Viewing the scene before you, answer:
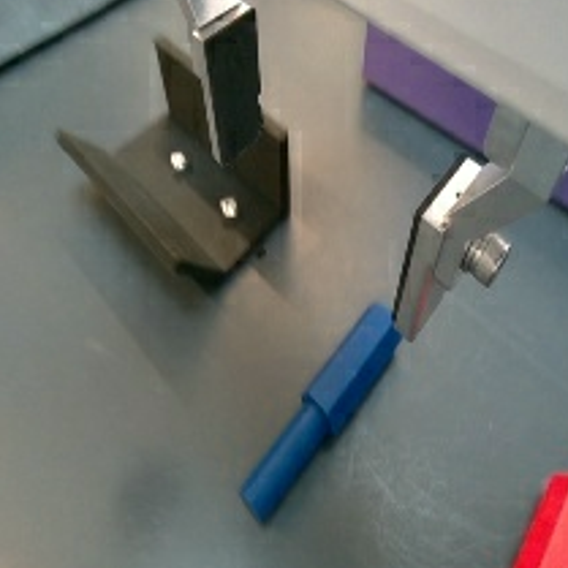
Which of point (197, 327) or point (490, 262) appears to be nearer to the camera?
point (490, 262)

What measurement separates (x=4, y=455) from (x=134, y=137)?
0.178m

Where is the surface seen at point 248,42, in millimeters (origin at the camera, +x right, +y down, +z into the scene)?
(-14, -71, 168)

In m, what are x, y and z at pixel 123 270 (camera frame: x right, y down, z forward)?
(-0.098, -0.006, 0.262)

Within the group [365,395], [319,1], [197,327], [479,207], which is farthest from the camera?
[319,1]

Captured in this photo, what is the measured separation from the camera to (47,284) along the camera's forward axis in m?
0.260

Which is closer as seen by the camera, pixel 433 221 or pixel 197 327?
pixel 433 221

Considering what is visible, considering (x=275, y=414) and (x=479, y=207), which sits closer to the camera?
(x=479, y=207)

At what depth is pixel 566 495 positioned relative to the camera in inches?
6.71

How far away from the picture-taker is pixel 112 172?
0.877 ft

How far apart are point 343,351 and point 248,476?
0.064 m

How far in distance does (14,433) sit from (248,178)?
0.561ft

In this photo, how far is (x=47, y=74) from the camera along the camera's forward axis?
366 mm

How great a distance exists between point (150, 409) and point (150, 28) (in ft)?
0.953

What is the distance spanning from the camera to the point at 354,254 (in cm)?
26.1

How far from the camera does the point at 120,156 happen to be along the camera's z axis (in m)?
0.302

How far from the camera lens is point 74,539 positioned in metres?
0.190

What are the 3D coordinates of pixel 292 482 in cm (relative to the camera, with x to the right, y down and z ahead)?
(0.4, 6.7, 18.8)

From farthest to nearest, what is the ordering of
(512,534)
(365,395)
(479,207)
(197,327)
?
(197,327), (365,395), (512,534), (479,207)

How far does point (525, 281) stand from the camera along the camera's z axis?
0.246m

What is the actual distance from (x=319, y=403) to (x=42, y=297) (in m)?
0.175

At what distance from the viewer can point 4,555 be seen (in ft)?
0.616

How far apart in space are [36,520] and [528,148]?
8.75 inches
